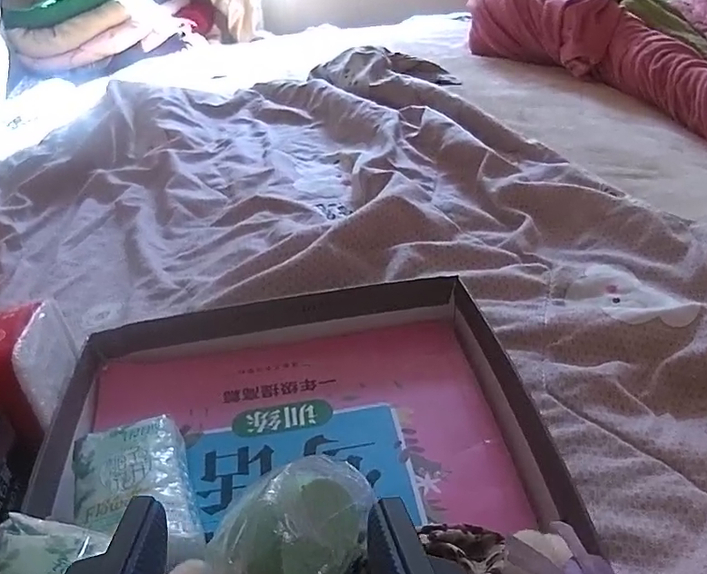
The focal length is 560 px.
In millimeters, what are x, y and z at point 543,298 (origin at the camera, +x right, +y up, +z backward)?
(128, -5, -363)

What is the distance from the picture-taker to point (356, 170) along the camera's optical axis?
0.553 metres

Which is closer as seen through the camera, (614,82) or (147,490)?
(147,490)

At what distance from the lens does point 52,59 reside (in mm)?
1608

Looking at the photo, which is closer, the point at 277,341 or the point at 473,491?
the point at 473,491

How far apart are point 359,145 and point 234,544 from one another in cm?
55.1

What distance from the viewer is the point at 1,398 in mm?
228

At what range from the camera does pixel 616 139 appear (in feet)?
2.099

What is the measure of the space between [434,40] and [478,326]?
124.4 centimetres

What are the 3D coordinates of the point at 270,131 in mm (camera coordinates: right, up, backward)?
(-107, 212, -735)

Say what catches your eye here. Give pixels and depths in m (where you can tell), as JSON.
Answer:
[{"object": "bed sheet", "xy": [374, 199]}, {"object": "sponge", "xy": [306, 544], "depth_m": 0.149}]

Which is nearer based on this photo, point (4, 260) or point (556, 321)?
point (556, 321)

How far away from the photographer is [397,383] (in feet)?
0.968

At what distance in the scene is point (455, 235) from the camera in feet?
1.447

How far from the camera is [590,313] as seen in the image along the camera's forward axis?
316 millimetres

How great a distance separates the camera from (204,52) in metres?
1.600

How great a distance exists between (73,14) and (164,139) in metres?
1.329

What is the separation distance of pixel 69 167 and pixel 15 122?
79.4 cm
